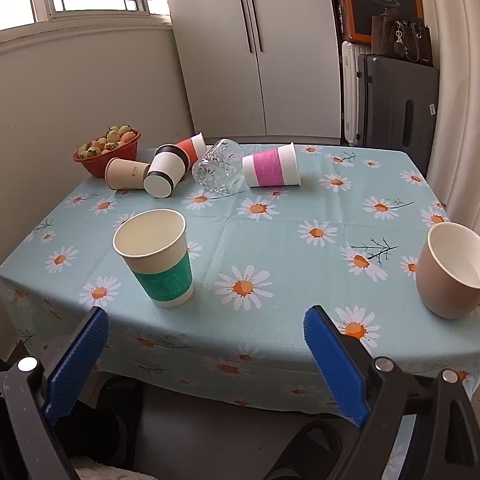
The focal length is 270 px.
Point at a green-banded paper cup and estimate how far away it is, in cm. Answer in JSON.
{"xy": [150, 241], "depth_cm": 28.6}
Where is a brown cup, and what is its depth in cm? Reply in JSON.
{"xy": [124, 174], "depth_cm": 50.2}
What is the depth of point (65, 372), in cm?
7.1
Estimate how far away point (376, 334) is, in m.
0.212
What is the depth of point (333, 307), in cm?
25.1
